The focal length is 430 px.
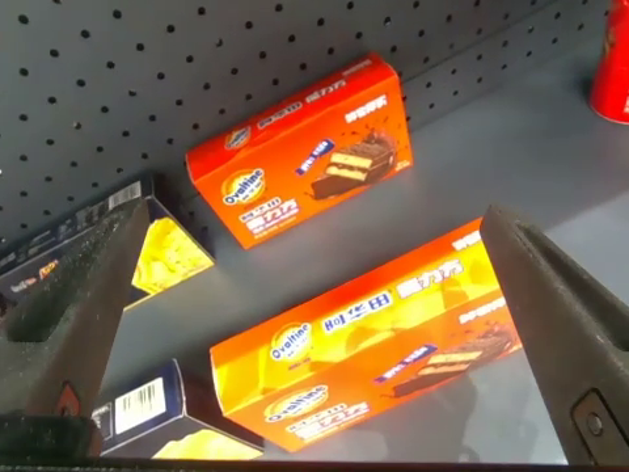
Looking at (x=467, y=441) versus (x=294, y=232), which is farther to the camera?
(x=294, y=232)

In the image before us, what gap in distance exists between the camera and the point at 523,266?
4.17 inches

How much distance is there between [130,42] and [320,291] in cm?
23.1

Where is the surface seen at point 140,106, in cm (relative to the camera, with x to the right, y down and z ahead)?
(-13.3, -9.9, 31.9)

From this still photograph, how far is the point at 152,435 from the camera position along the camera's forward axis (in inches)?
8.33

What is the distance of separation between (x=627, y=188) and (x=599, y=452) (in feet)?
1.018

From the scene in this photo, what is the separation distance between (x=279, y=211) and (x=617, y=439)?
12.74 inches

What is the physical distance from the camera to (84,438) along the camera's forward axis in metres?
0.061

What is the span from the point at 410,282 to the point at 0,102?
0.968 feet

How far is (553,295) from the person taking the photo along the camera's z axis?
0.094 meters

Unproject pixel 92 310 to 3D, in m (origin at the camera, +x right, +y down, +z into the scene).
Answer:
(-0.046, 0.015, 0.085)

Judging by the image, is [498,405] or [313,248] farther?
[313,248]

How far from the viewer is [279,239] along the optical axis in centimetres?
40.0

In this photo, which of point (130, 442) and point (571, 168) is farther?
point (571, 168)

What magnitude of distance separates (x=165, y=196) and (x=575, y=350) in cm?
33.2

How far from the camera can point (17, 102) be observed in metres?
0.283

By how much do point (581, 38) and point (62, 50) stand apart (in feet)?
1.475

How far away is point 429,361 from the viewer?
243mm

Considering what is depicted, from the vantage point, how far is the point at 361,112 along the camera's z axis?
338 mm

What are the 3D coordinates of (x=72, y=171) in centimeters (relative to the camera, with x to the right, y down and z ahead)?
(-19.6, -5.3, 33.3)

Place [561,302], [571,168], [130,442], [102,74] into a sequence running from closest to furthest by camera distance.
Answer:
[561,302]
[130,442]
[102,74]
[571,168]

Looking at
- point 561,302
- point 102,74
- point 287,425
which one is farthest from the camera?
point 102,74

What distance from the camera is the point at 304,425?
10.04 inches
